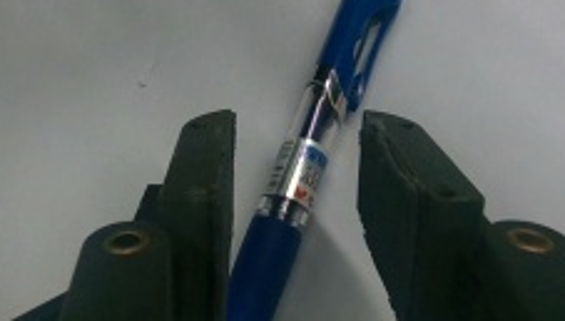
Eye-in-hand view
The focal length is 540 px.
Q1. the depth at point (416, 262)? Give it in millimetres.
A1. Maybe 75 millimetres.

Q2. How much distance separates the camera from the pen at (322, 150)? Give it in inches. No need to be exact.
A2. Maybe 5 inches.

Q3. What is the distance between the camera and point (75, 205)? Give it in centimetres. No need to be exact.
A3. I'd say 13 centimetres.

